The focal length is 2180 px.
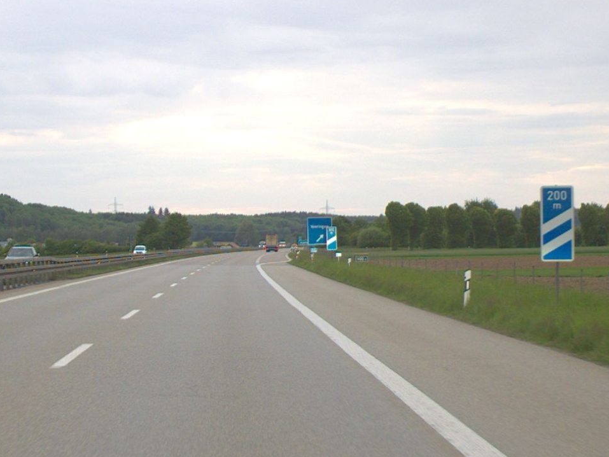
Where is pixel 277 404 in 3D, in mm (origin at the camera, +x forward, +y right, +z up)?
(20737, -255, -1667)

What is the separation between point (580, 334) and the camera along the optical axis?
33243mm

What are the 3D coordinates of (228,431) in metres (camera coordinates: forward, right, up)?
(17.74, -0.62, -1.65)

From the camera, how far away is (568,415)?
19739 millimetres

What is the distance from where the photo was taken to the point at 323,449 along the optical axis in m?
16.5

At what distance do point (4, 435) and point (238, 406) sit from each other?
3.43 m

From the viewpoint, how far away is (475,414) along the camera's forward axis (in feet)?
64.9

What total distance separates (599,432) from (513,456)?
2191 millimetres

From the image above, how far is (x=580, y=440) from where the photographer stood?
683 inches

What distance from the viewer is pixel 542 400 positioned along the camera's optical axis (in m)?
21.5

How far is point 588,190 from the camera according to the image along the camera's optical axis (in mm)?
43782

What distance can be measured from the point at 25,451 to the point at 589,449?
426 centimetres

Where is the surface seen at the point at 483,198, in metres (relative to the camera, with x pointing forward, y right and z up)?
(43.87, 3.60, 0.60)

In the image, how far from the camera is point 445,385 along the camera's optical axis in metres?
23.7

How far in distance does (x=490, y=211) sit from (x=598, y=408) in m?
23.2

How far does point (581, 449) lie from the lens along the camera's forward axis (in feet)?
54.8
